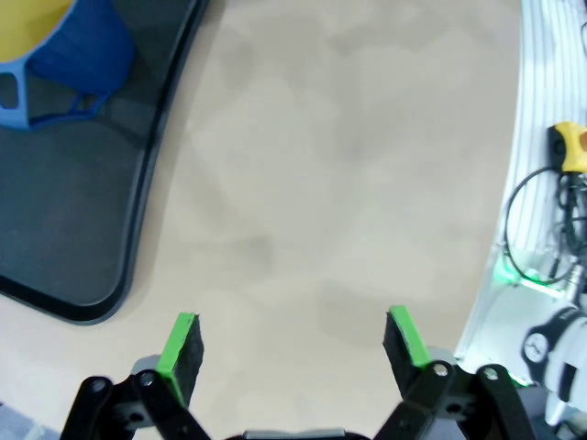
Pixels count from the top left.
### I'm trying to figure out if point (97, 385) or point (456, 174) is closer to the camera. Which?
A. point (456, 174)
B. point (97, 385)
B

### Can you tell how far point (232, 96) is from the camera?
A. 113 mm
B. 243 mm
B

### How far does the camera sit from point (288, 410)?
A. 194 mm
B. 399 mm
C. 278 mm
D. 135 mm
C

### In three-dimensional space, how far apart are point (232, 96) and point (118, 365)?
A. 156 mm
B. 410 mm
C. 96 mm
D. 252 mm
D

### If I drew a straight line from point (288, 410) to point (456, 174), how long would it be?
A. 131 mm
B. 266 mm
B

